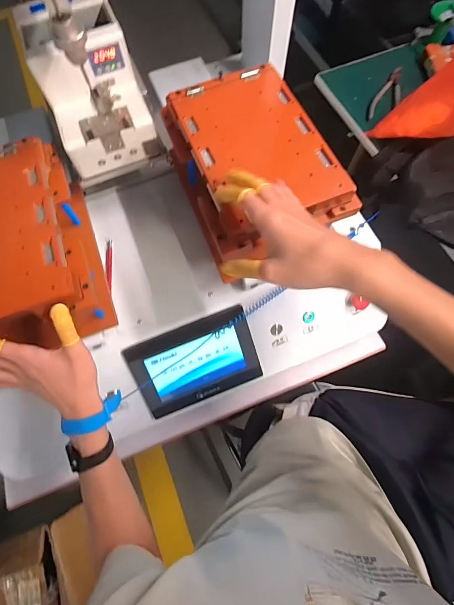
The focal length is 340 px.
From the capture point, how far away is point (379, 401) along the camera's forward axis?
0.67 m

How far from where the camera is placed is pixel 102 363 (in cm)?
52.1

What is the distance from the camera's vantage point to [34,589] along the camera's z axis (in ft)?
2.77

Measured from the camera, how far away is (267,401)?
74.8 cm

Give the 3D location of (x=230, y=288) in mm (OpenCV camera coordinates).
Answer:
(4, -25, 543)

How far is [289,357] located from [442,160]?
1.343 ft

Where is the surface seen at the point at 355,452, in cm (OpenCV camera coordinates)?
(20.1, 23.5, 57.1)

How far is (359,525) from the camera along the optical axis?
48.9cm

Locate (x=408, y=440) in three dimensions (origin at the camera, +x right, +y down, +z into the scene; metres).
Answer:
(0.299, 0.226, 0.602)

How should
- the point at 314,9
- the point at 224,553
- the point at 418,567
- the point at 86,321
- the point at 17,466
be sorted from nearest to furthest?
the point at 224,553 < the point at 86,321 < the point at 418,567 < the point at 17,466 < the point at 314,9

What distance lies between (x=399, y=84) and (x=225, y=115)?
0.42 metres

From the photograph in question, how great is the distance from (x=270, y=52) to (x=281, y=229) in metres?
0.46

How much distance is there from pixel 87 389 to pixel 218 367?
0.768 feet

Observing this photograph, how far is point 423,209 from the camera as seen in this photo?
540 mm

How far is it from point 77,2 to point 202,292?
0.45 metres

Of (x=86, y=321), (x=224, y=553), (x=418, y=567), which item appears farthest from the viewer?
(x=418, y=567)

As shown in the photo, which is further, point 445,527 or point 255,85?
point 445,527

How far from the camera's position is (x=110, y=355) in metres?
0.52

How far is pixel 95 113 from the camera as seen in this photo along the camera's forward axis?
0.45 m

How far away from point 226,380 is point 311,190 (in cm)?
34.6

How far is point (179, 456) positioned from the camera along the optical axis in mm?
1085

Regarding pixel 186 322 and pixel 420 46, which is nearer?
pixel 186 322

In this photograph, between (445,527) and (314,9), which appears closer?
(445,527)
